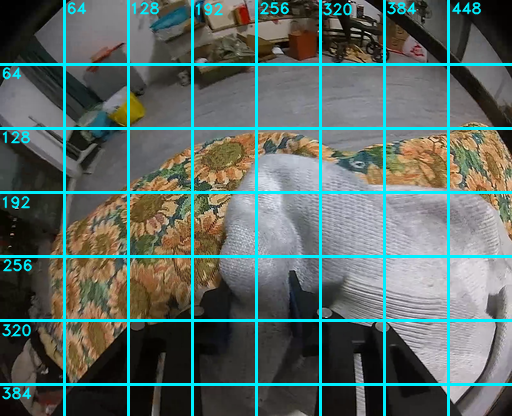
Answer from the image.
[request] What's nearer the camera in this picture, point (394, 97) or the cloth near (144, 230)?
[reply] cloth near (144, 230)
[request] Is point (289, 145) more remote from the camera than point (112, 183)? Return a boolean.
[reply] false
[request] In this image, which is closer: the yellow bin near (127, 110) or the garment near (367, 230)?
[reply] garment
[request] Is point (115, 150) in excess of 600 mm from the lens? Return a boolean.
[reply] true
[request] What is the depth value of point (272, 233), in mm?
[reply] 115
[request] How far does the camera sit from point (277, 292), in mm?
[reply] 100
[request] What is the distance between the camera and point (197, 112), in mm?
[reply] 1219
